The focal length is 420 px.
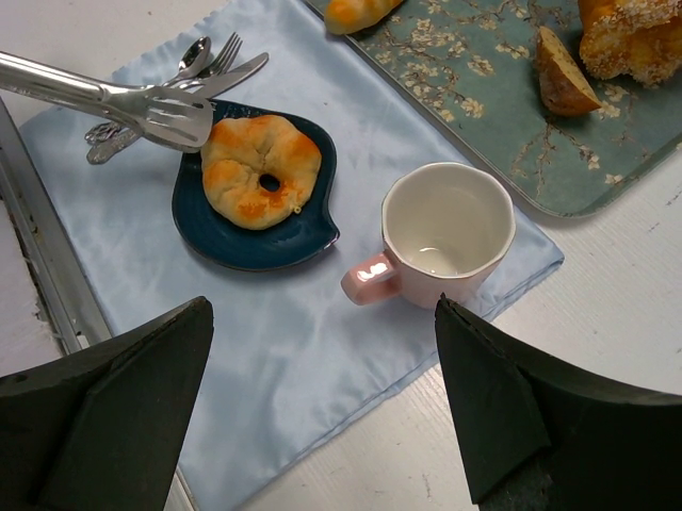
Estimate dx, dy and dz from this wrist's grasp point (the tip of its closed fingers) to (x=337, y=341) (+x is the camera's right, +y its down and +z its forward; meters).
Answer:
(0.003, 0.050, 0.199)

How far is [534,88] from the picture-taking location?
1.373ft

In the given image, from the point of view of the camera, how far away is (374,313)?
0.355 meters

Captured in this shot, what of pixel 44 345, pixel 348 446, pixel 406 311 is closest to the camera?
pixel 348 446

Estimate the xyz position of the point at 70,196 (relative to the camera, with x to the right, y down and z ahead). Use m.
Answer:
(-0.280, -0.068, 0.427)

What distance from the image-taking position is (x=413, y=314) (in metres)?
0.351

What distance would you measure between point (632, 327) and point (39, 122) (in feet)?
2.052

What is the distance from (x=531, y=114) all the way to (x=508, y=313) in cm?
20.5

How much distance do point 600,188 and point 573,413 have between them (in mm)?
379

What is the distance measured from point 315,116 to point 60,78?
0.226 metres

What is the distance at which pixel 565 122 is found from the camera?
1.316ft

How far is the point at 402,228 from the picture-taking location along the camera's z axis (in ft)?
1.021

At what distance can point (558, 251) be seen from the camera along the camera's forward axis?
0.347 metres

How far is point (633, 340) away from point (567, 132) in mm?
200

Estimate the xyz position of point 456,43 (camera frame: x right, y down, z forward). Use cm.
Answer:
(12.6, -23.9, 45.1)

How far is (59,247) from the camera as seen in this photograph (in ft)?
1.351

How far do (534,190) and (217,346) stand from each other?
31.6 cm

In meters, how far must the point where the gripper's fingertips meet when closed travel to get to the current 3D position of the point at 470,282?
0.145

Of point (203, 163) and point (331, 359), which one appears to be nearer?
point (331, 359)

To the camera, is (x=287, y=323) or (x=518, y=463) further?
(x=287, y=323)

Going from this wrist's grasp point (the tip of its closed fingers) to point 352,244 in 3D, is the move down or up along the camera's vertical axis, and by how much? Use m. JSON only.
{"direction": "up", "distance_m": 0.033}

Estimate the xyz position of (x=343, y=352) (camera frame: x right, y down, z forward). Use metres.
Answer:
(0.002, 0.075, 0.344)

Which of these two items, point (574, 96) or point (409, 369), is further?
point (574, 96)

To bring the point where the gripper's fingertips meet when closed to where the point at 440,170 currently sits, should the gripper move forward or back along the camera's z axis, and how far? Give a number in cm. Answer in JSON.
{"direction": "forward", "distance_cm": 12.9}

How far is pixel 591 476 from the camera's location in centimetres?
6.3

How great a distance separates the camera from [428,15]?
46.9 centimetres

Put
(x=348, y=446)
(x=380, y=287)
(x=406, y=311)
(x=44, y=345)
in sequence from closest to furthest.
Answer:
(x=380, y=287), (x=348, y=446), (x=406, y=311), (x=44, y=345)
